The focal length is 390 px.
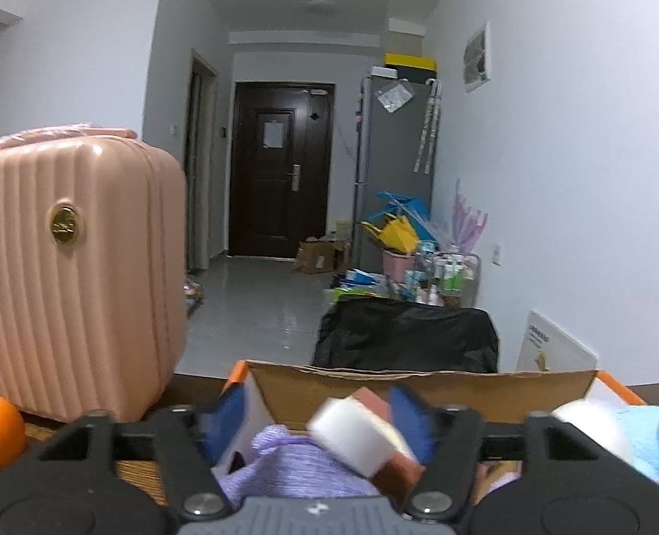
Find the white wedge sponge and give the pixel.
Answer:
[356, 440]

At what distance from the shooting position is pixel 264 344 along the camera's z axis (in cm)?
234.3

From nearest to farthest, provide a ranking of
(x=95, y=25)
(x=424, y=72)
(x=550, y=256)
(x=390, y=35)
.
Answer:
(x=550, y=256) → (x=95, y=25) → (x=424, y=72) → (x=390, y=35)

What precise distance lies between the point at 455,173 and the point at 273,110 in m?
2.81

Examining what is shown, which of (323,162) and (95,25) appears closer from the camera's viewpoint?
(95,25)

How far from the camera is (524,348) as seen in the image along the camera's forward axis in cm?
128.6

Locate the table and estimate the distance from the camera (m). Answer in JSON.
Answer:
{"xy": [139, 470], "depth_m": 0.233}

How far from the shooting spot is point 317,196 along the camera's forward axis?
458.1cm

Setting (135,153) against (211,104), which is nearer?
(135,153)

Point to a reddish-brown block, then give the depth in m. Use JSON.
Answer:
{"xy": [394, 470], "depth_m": 0.185}

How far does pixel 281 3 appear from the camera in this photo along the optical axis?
3.17 m

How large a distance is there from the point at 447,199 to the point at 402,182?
475mm

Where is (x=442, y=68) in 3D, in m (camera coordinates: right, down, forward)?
(0.836, -1.480, 2.537)

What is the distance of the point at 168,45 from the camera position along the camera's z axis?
2.35m

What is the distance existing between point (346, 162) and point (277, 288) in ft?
6.17

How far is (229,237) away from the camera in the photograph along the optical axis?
15.251 ft

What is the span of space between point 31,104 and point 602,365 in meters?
3.56

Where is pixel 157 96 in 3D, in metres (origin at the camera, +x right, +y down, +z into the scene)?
(-1.195, -1.224, 2.364)

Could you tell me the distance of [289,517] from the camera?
2.08 inches

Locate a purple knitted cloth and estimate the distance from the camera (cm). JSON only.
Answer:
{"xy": [293, 467], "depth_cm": 15.3}

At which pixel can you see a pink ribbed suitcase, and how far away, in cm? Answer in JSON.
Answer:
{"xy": [40, 279], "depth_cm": 22.4}

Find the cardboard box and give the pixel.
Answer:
(425,389)

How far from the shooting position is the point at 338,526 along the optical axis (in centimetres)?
5.1
